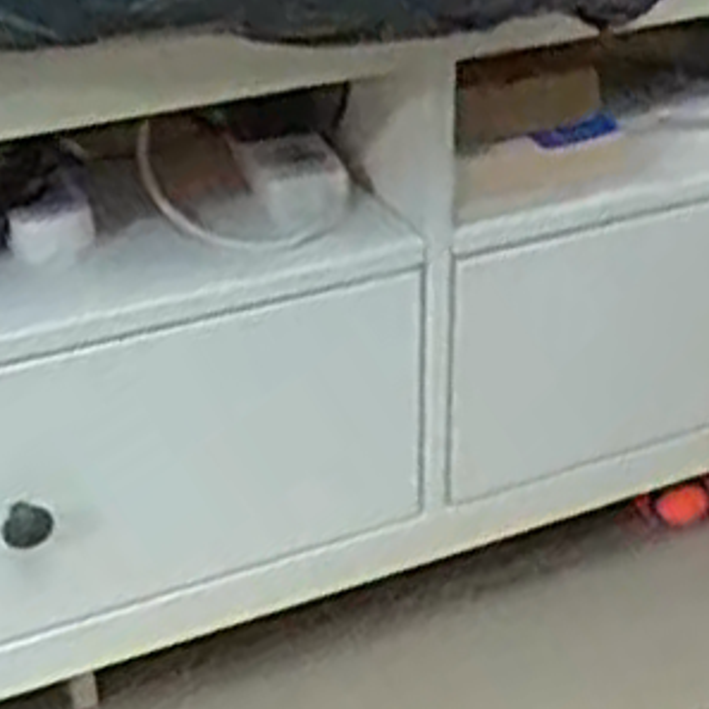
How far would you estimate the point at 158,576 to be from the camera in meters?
1.06

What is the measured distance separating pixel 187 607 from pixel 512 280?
31.4cm

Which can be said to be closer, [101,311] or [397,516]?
[101,311]

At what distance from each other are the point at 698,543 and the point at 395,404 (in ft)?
1.22

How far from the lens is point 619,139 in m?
1.07

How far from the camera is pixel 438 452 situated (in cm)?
109.6

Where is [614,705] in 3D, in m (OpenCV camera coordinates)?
(0.196, 0.264, 1.165)

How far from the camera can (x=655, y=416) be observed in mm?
1172

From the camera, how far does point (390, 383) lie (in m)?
1.06

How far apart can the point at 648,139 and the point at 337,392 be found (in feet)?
0.92

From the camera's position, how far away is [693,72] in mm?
1099

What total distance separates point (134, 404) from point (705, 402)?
0.45 metres

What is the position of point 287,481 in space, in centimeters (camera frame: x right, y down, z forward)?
(-4.5, 8.5, 106.3)

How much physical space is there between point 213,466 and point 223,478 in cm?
1.3

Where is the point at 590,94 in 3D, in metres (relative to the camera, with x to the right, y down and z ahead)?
(0.156, -0.172, 1.041)

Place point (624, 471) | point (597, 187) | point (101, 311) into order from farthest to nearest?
point (624, 471), point (597, 187), point (101, 311)

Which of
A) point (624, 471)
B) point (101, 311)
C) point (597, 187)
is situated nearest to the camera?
point (101, 311)

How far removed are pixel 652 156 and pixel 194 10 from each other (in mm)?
419

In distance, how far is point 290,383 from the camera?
1.02 meters

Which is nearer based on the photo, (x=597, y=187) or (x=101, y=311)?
(x=101, y=311)

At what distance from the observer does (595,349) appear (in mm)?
1118

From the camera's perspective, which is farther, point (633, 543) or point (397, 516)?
point (633, 543)

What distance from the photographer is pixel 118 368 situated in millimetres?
974
